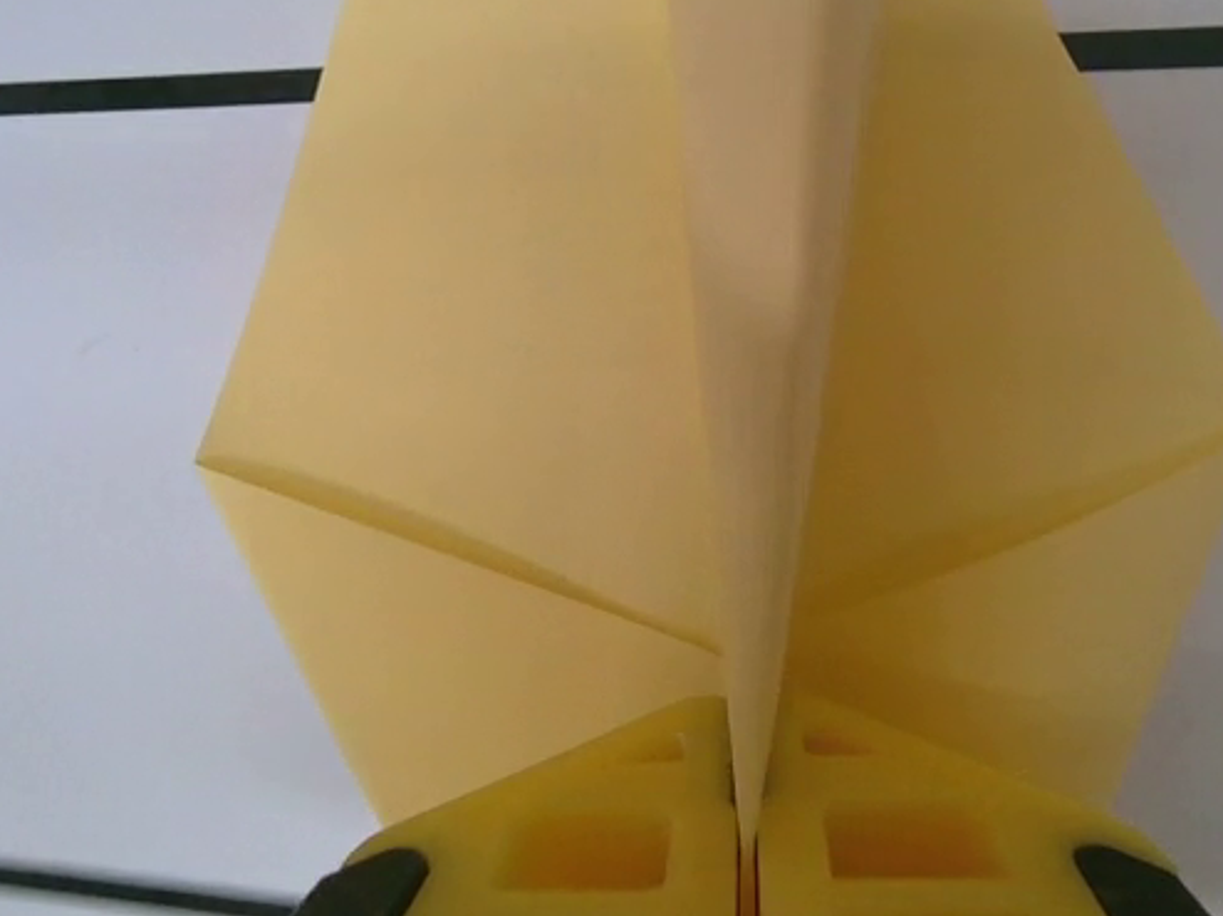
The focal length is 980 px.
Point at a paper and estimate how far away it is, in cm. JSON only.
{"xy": [729, 288], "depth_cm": 10.4}
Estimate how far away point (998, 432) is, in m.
0.098
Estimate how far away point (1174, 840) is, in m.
0.099
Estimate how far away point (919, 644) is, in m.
0.099
